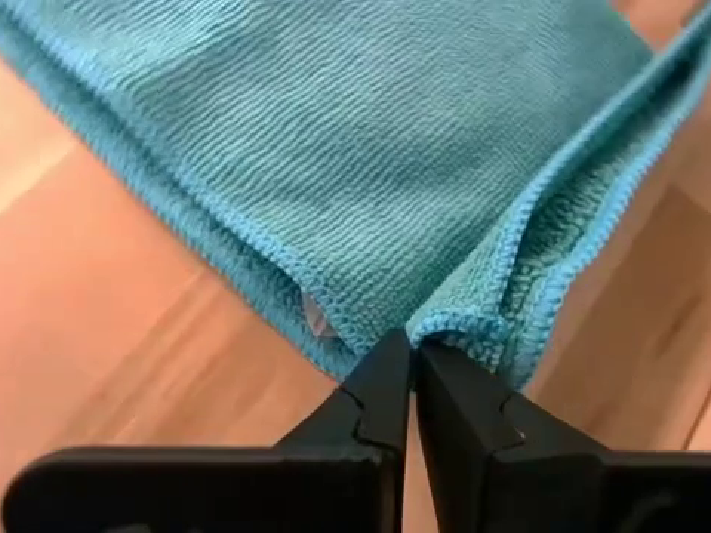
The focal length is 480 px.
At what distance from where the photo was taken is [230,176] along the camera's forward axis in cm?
12.1

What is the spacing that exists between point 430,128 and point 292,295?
5.9 cm

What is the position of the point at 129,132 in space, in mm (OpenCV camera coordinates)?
(-58, -34, 125)

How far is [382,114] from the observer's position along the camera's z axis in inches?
5.08

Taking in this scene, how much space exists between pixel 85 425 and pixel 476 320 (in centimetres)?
9.1

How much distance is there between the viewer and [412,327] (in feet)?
0.339

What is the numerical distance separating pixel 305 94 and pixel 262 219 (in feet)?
0.120

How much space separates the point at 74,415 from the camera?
0.111 metres

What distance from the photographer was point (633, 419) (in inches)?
5.10

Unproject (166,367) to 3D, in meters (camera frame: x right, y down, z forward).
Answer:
(-0.045, 0.024, 0.116)

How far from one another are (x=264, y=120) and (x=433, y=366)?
0.255 feet

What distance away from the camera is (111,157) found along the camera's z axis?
4.92 inches

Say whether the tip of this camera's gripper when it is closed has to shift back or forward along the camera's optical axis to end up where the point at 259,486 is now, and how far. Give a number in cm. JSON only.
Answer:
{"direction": "back", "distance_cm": 7.3}

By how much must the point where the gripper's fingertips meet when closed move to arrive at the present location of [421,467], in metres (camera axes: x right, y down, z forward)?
(0.002, 0.030, 0.010)

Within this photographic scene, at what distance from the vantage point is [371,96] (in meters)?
0.130

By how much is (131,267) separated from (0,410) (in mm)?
42

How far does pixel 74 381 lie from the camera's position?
0.113 metres

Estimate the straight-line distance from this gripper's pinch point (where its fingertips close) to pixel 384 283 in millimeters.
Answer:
19

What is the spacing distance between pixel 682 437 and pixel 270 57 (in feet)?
0.510

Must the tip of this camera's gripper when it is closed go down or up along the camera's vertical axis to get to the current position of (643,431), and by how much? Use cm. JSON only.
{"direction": "down", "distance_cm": 2.6}

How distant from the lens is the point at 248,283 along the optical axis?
12.1 centimetres

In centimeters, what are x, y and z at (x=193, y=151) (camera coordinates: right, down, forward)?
(-4.1, -2.9, 12.2)
